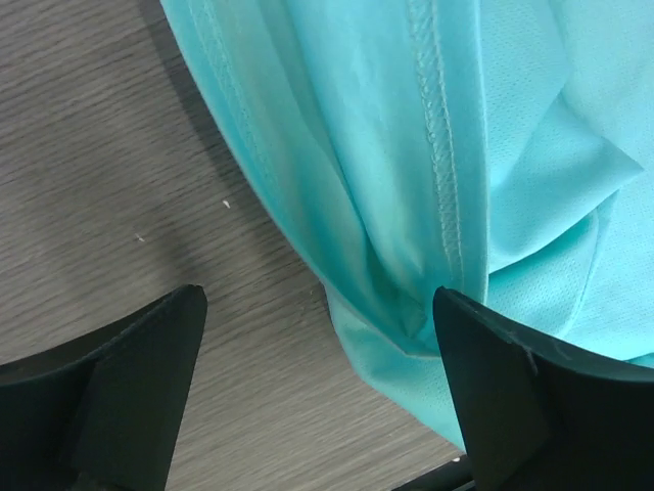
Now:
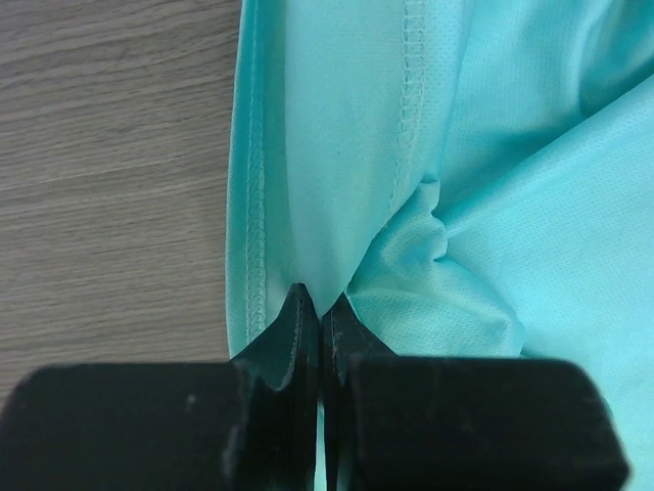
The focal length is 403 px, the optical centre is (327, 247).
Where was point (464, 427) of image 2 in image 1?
on the gripper
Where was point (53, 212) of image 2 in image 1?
out of view
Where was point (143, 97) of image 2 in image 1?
out of view
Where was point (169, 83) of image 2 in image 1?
out of view
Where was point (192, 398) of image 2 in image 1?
on the gripper
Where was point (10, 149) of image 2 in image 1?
out of view
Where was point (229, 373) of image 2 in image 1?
on the gripper
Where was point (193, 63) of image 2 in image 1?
out of view
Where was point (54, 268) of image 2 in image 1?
out of view
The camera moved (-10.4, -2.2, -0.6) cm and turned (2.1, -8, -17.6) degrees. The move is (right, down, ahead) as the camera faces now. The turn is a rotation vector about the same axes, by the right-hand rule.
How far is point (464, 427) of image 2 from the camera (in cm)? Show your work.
In image 1: it moves with the camera, so can't triangulate
Estimated depth ~ 3.1 cm
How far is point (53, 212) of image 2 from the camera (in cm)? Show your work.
In image 1: out of view, so can't triangulate
Estimated depth ~ 16.4 cm
